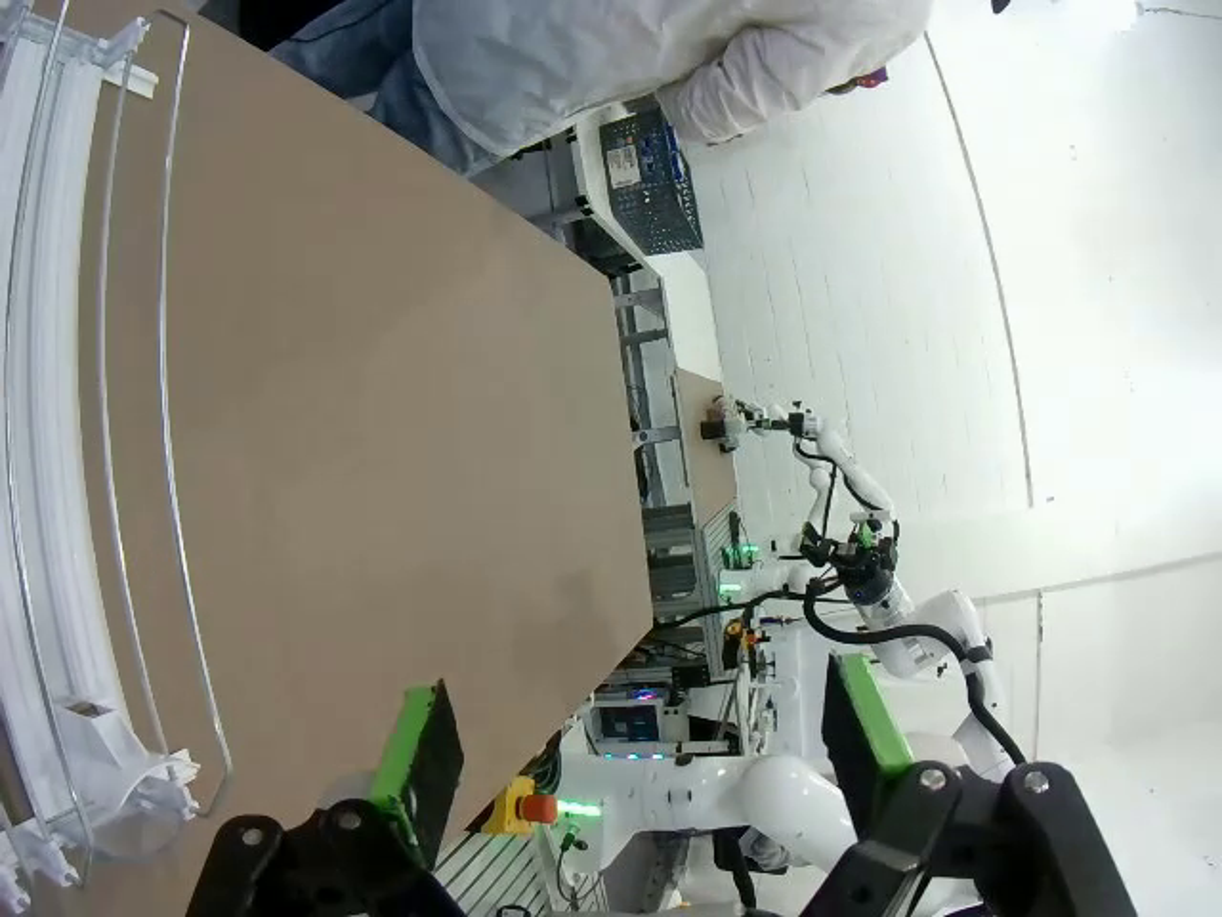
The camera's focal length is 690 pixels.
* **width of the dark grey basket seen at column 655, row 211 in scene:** 0.15 meters
